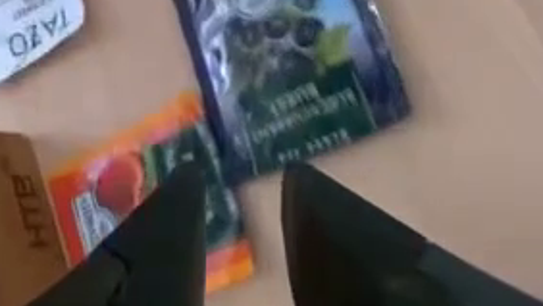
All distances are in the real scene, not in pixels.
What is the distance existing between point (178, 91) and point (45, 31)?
71 mm

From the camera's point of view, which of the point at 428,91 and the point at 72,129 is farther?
the point at 72,129

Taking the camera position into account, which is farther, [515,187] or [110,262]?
[515,187]

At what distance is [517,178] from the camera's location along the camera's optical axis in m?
0.180

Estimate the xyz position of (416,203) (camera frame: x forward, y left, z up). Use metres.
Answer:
(0.190, -0.041, -0.014)

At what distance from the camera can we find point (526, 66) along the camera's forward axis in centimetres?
18.0

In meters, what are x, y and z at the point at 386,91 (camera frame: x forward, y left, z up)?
(0.193, -0.033, 0.019)

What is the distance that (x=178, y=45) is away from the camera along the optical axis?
226 millimetres

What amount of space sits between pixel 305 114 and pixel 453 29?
5.0 centimetres

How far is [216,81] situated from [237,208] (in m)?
0.044

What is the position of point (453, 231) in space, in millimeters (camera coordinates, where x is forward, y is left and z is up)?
(186, -49, -21)

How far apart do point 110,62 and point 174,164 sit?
0.171 feet

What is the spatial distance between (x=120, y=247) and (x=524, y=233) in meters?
0.136

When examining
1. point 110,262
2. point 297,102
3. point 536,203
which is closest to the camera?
point 110,262

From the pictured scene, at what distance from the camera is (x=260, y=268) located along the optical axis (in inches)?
8.20

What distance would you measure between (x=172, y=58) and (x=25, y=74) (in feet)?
0.248

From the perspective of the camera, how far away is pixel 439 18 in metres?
0.189

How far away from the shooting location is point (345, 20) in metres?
0.199

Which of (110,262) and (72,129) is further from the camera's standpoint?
(72,129)

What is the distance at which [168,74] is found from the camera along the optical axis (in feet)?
0.743

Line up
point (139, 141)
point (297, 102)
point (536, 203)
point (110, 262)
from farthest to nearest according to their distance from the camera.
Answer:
1. point (139, 141)
2. point (297, 102)
3. point (536, 203)
4. point (110, 262)

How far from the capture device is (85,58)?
243mm

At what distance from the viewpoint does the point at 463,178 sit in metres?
0.185
